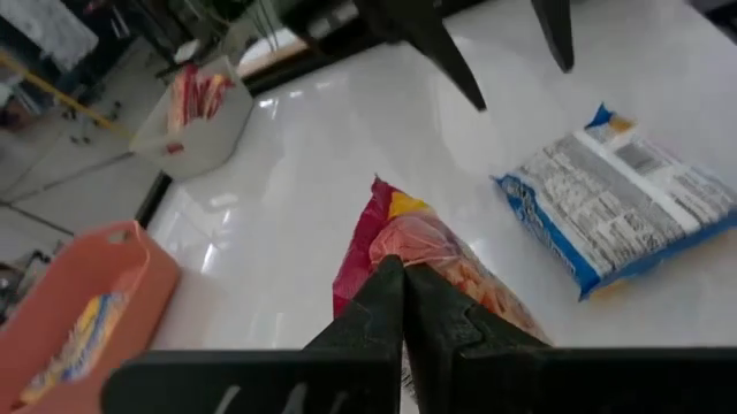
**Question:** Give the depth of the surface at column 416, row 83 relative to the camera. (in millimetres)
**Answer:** ~480 mm

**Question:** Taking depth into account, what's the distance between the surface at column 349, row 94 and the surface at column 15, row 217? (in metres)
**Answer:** ~4.214 m

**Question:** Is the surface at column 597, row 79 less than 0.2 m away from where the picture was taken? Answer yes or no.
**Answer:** no

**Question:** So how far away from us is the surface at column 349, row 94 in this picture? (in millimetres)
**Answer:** ~536 mm

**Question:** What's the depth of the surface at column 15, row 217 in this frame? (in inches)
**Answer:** ~130.4 in

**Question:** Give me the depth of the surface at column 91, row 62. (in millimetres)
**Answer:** ~4481 mm

